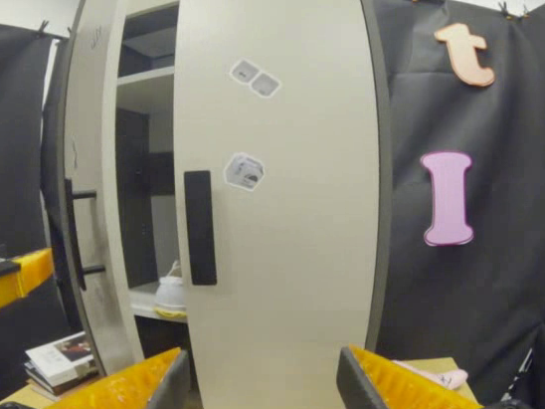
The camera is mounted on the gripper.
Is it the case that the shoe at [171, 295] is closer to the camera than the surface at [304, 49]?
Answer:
no
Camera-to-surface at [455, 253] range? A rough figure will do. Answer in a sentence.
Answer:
Relative to the camera, the surface at [455, 253] sits at a depth of 88 cm.
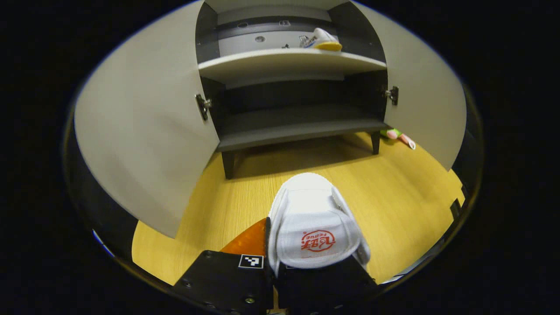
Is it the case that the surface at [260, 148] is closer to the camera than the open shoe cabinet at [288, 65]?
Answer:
no
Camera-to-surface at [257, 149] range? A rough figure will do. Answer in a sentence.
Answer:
Relative to the camera, the surface at [257, 149] sits at a depth of 48 cm.
